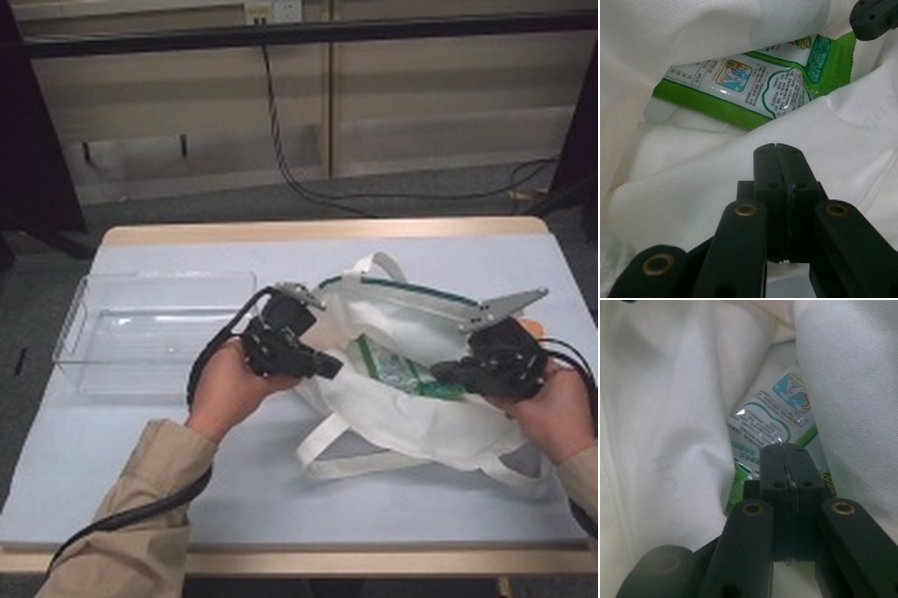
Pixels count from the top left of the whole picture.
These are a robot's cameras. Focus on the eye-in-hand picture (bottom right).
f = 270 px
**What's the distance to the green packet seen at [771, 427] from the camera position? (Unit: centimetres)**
Roughly 16.4 centimetres from the viewpoint.

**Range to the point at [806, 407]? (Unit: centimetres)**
17.2 centimetres.

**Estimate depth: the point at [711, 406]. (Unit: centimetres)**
15.2 centimetres, roughly.

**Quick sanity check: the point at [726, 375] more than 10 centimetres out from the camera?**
Yes.

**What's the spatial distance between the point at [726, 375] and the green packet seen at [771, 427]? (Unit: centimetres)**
Around 5.4 centimetres, point to point.

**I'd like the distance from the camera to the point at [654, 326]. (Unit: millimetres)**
It's roughly 172 millimetres from the lens.

